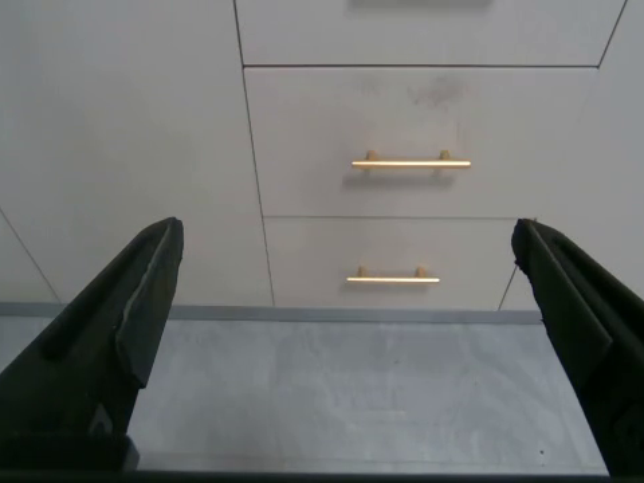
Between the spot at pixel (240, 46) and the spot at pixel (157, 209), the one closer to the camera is the spot at pixel (240, 46).
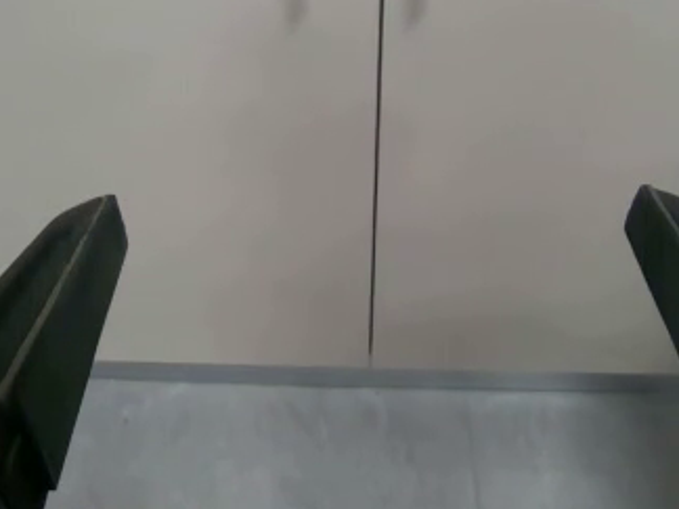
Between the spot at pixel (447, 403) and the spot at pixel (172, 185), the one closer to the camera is the spot at pixel (172, 185).
